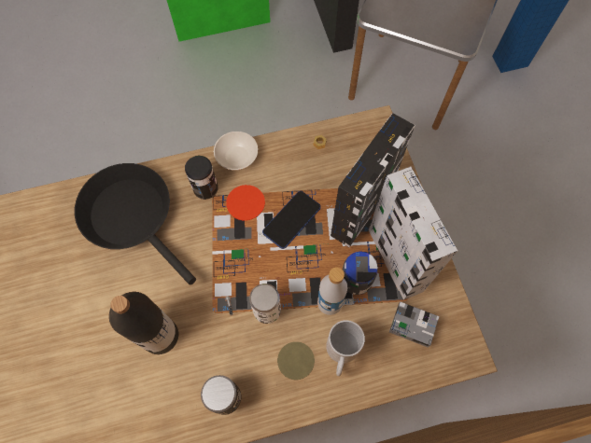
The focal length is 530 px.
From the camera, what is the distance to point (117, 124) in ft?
7.341

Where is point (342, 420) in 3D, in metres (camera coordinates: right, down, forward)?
(0.158, 0.672, 1.777)

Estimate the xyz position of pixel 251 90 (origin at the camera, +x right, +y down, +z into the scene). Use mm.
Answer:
(-193, -574, 2303)

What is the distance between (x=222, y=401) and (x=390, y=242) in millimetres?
503

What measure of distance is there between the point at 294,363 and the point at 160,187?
564 millimetres

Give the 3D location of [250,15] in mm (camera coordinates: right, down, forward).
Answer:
(-203, -935, 2377)

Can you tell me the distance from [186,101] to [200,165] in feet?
3.638

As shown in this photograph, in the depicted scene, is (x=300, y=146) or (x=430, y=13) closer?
(x=300, y=146)

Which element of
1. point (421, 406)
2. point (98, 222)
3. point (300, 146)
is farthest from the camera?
point (421, 406)

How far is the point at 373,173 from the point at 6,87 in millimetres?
1961

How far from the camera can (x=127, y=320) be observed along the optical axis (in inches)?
38.49

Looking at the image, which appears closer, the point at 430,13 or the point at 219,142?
the point at 219,142

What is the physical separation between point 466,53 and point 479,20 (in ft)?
0.532

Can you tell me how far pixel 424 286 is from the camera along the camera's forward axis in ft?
3.981

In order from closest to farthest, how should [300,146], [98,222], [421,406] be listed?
[98,222] < [300,146] < [421,406]

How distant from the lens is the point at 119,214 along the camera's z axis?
4.440ft

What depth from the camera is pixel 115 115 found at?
2256mm

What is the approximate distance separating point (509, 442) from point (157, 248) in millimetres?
877

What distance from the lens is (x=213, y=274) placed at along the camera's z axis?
129.3cm

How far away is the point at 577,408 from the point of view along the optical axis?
2.808 feet

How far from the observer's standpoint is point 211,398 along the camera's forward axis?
42.41 inches

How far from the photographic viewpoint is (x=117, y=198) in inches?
54.02

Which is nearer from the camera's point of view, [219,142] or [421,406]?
[219,142]
